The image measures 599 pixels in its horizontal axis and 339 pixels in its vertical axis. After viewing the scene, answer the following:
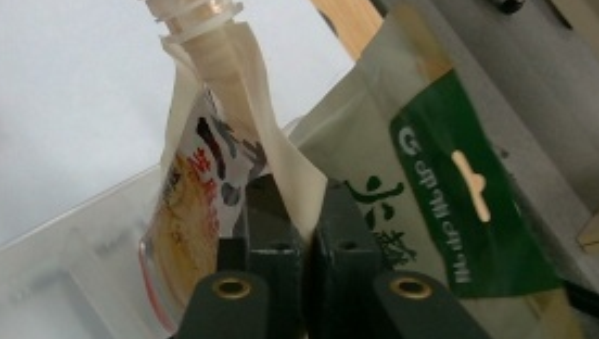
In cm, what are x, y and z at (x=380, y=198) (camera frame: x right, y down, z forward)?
(3.3, 1.2, 20.0)

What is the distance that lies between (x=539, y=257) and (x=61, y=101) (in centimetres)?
24.8

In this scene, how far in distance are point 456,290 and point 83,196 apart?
192 mm

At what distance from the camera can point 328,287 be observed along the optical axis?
0.259 feet

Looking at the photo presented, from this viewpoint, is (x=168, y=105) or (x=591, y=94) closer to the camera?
(x=168, y=105)

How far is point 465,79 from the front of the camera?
147.2 cm

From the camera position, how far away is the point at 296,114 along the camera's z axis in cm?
33.8

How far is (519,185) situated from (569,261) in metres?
0.24

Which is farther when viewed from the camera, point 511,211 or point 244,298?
point 511,211

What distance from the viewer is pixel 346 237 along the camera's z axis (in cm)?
8.3

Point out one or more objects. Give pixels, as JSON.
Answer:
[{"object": "spouted pouch", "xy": [226, 127]}]

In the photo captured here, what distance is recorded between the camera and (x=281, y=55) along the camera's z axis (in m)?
0.35

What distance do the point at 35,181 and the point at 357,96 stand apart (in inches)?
6.81

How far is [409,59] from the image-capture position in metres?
0.17

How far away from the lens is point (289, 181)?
93mm

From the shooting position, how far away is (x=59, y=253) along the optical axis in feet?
0.76

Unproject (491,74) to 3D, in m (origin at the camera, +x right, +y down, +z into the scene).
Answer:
(0.590, -0.292, 1.536)

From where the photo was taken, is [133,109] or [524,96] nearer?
[133,109]
